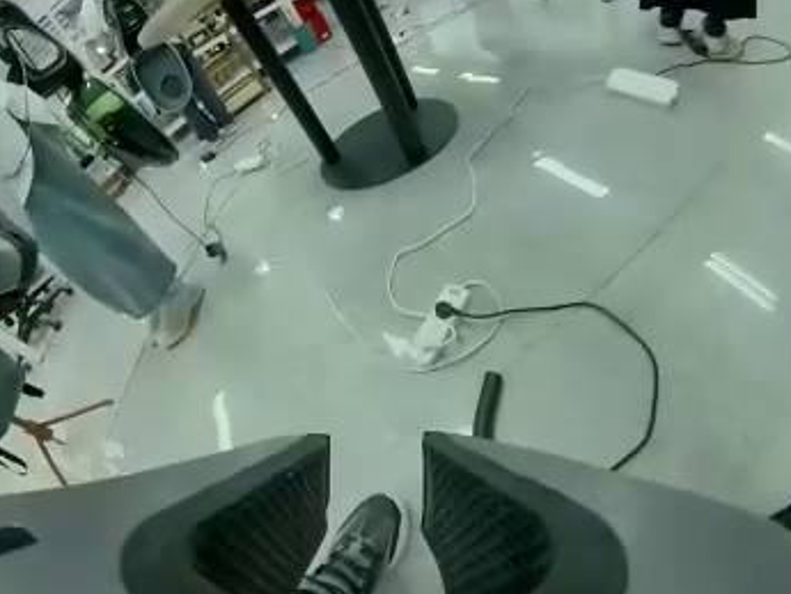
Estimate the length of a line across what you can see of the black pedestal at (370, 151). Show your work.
Physical size ≈ 57.1 cm
Edges: (324, 175), (456, 110)
Size in pixels = √((456 - 324)² + (175 - 110)²) = 147 px
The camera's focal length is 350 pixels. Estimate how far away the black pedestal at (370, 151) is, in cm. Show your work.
Distance = focal length × physical size / size in pixels = 350 × 57.1 / 147 = 136.0 cm
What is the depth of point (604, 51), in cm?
112.3
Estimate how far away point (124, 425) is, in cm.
98.1
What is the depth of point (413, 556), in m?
0.48
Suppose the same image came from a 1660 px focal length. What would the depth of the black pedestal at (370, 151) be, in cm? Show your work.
Distance = focal length × physical size / size in pixels = 1660 × 57.1 / 147 = 644.8 cm
